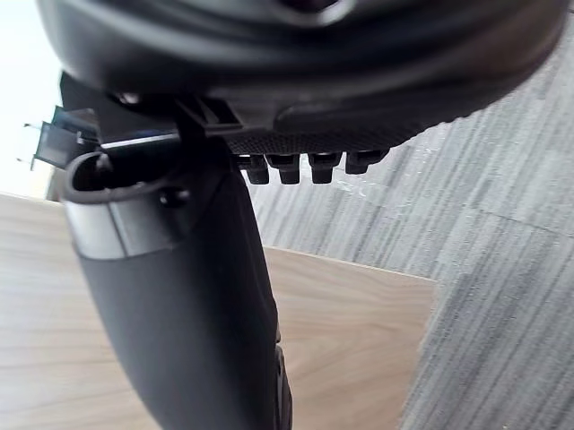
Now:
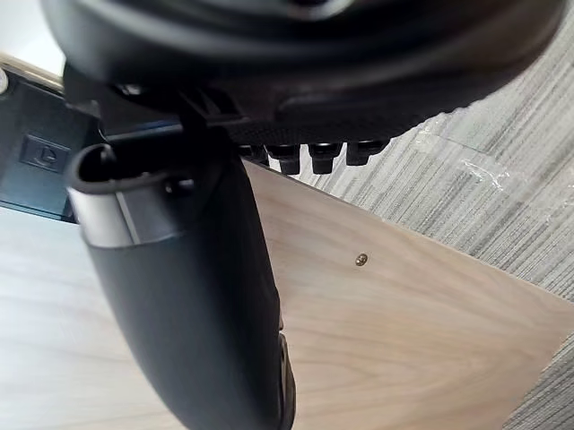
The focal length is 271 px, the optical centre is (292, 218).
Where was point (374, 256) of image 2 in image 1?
hidden
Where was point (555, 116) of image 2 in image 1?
hidden
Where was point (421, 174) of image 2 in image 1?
[309, 196]
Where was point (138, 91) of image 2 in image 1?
on the gripper
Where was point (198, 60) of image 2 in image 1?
on the gripper
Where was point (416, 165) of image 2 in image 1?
[304, 189]
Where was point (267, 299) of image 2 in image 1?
on the gripper
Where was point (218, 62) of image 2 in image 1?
on the gripper
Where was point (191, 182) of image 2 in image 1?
on the gripper
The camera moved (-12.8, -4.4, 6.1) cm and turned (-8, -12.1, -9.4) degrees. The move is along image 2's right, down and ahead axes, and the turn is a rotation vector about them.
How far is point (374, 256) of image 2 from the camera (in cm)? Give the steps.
Same point in image 1: hidden, so can't triangulate
Depth by eye ≈ 17.2 cm
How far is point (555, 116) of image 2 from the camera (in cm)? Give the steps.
Same point in image 1: hidden, so can't triangulate
Depth by eye ≈ 73.4 cm
